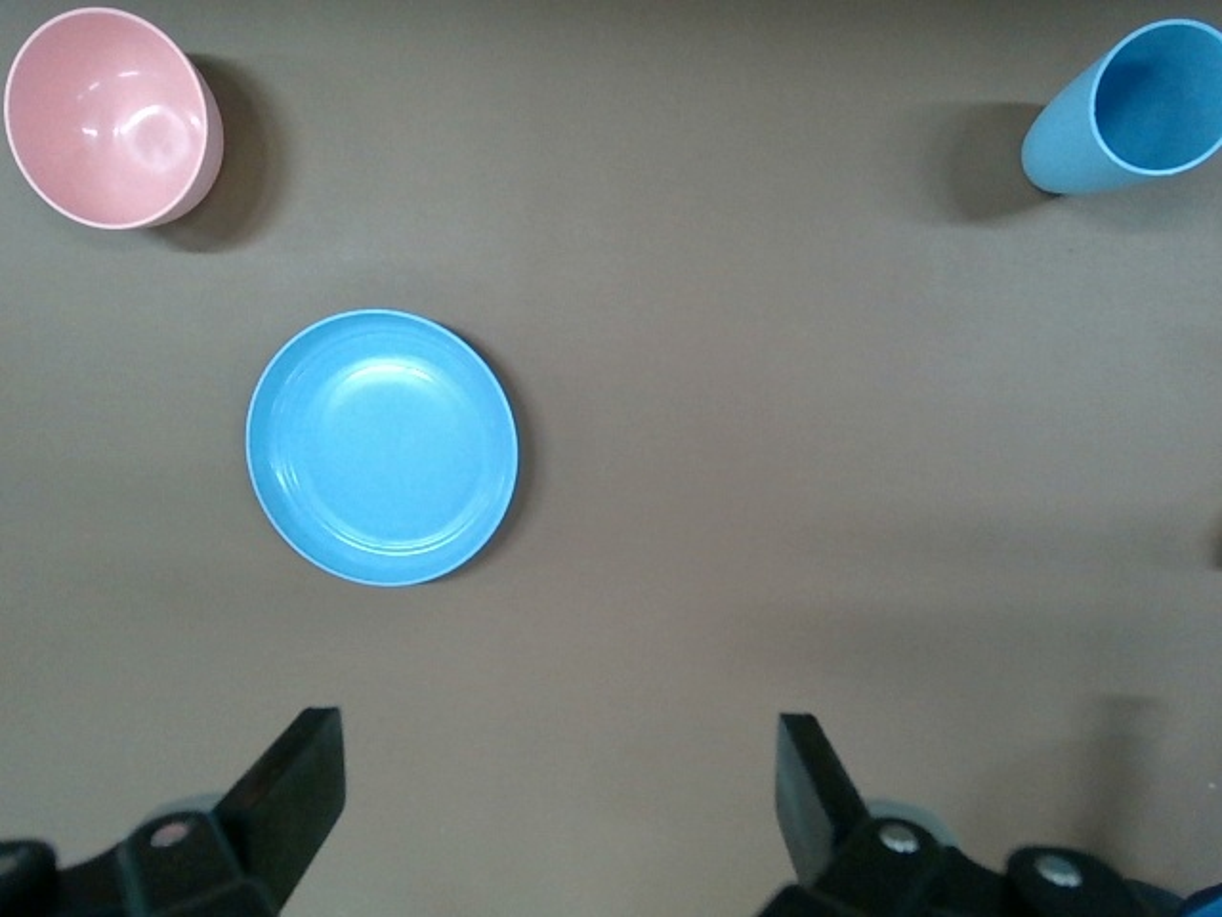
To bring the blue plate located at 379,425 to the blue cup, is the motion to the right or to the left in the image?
right
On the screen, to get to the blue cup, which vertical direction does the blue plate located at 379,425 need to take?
up
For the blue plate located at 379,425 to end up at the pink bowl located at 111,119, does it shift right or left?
left
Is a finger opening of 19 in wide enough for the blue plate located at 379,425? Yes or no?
yes
